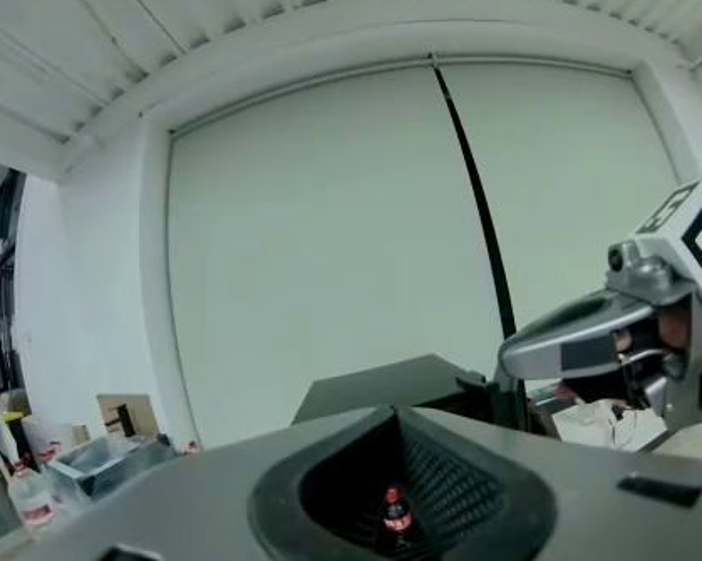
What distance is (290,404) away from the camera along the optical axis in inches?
47.86

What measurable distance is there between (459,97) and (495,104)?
0.218 meters

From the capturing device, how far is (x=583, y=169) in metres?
1.052

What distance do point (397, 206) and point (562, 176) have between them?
982mm

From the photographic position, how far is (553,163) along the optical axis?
3.577ft

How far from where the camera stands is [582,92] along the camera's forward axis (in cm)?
106.7

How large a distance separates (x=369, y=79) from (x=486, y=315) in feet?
5.004

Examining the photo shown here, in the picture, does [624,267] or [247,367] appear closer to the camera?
[624,267]

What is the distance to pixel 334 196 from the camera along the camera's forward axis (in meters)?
1.269

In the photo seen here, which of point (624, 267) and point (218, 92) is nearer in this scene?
point (624, 267)

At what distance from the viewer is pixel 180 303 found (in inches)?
53.58

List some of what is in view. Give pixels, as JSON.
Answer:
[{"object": "bottle", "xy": [394, 513]}]

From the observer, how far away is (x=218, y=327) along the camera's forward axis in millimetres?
1309

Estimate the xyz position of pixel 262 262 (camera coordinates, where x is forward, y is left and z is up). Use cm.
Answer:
(130.0, 45.8, 9.4)

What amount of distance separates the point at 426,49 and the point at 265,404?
7.306 ft

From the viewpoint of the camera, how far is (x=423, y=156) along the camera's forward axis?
48.05 inches

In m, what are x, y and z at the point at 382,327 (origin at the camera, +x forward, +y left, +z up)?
(1.187, -0.148, -0.224)
